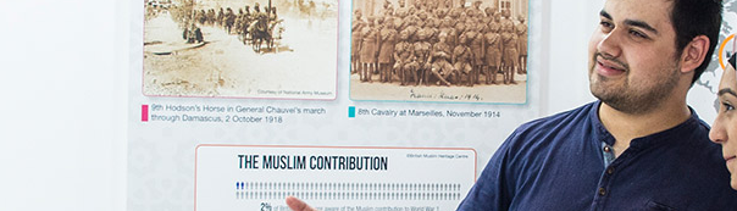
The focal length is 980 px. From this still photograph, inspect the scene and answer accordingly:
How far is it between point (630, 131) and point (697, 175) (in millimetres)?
186

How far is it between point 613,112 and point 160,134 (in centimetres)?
121

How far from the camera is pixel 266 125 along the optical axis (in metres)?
2.73

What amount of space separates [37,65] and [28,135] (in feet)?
0.61

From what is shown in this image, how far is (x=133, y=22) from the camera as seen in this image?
8.84 ft

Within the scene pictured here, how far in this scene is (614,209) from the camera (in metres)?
2.03

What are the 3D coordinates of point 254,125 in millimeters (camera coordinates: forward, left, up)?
(2727, 293, -51)

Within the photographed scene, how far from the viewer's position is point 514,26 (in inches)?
106

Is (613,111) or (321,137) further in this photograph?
(321,137)

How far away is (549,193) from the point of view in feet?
7.06

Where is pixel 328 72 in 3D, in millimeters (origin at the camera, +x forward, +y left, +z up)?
(2712, 99, 89)

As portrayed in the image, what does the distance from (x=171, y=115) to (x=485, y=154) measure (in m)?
0.83

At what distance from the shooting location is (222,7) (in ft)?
8.85

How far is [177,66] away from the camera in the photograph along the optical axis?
2703 mm

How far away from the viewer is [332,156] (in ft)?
8.98

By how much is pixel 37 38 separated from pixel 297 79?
0.65 meters

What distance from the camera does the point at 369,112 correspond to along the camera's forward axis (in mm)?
2729

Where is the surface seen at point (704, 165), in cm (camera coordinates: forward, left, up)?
(203, -72, -13)

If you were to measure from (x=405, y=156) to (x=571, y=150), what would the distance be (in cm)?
64

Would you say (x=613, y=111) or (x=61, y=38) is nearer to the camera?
(x=613, y=111)

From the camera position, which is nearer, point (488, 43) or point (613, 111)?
point (613, 111)
